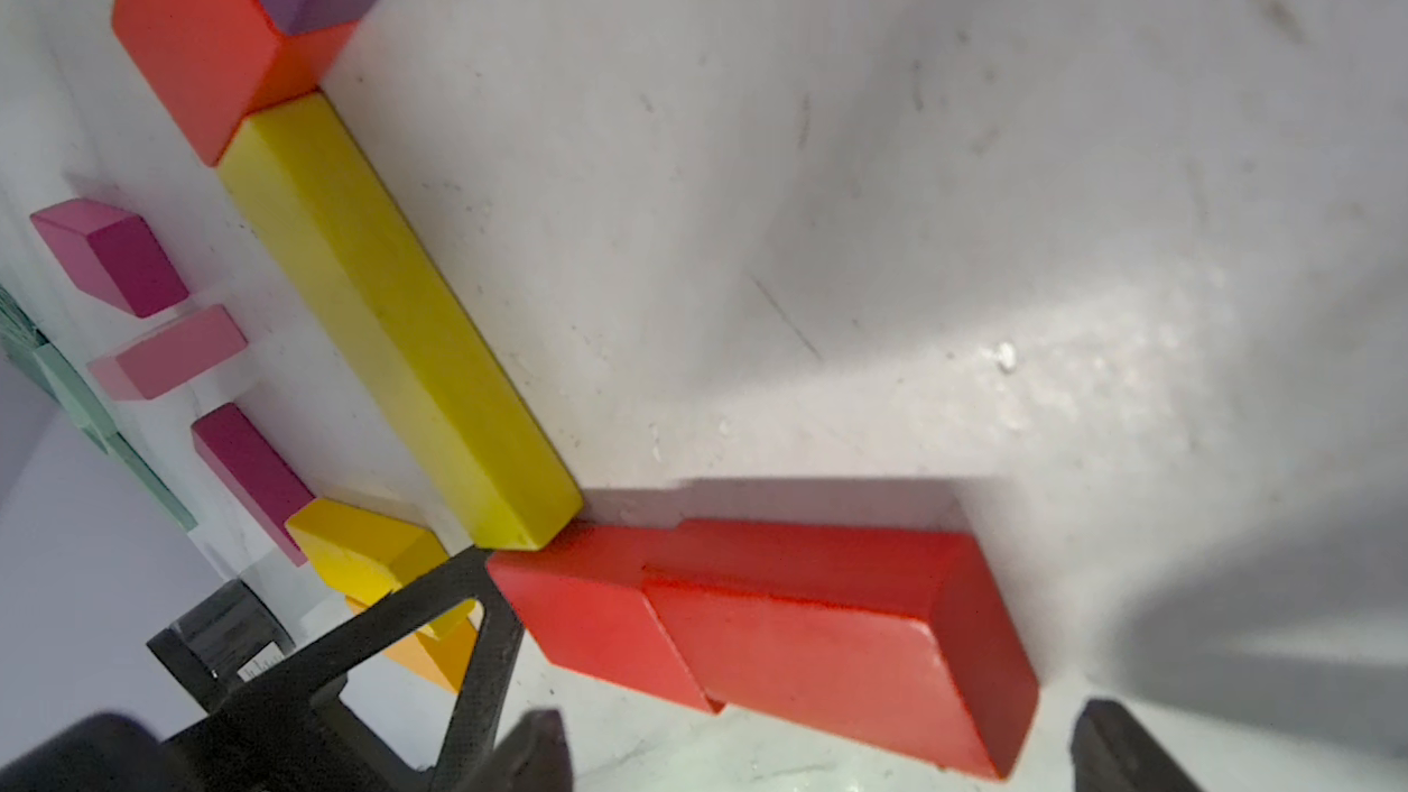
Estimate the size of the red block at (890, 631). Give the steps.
Real size ≈ 6.4 cm
Edges: (650, 561), (1034, 674)
Size in the image = sqrt((1034 - 650)^2 + (674 - 561)^2) = 400 px
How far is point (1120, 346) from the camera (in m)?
0.08
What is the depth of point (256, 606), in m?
0.56
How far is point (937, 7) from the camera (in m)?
0.07
